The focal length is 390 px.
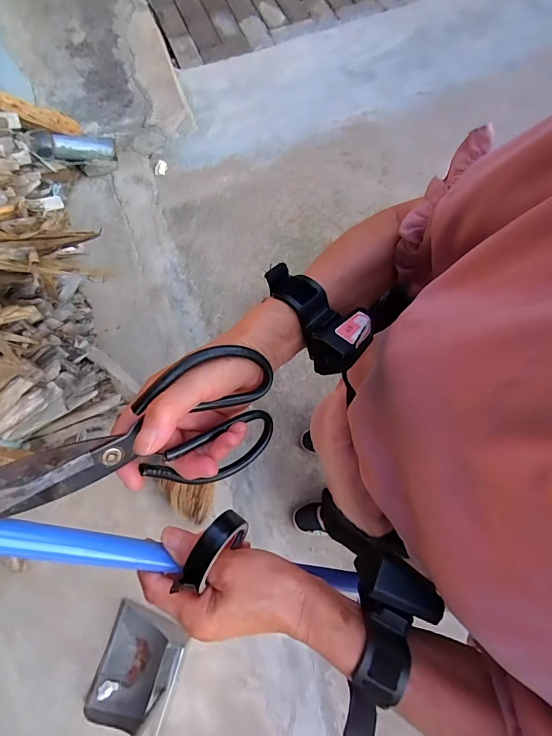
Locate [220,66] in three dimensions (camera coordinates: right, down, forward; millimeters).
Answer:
(-263, -1445, 1696)

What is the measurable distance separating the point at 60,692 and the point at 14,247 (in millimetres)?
1178

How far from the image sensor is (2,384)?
0.71m

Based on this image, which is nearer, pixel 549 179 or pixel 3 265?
pixel 549 179

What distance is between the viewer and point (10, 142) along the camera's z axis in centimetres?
97.8

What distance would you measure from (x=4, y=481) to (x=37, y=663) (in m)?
1.25

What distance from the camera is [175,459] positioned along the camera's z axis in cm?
28.4

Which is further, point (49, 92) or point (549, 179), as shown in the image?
point (49, 92)

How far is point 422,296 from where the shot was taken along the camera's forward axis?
0.986 ft

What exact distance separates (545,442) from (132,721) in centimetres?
137.6

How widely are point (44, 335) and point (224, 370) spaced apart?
0.72m

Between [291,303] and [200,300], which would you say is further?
[200,300]

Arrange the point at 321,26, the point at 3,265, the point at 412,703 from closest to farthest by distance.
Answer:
1. the point at 412,703
2. the point at 3,265
3. the point at 321,26

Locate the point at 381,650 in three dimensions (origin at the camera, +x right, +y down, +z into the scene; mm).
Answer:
(75, 197, 296)

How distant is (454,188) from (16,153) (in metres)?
1.17

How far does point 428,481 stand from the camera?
0.27m

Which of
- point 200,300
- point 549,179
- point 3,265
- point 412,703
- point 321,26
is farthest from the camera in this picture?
point 321,26

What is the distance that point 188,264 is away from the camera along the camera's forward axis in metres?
1.47

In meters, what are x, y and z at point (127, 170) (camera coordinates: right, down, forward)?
(-0.621, -0.838, 1.551)

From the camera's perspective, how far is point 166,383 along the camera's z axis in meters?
0.25

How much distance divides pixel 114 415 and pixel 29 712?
76.3 centimetres

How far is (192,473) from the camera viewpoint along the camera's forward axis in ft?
0.92

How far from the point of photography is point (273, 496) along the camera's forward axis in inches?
49.85
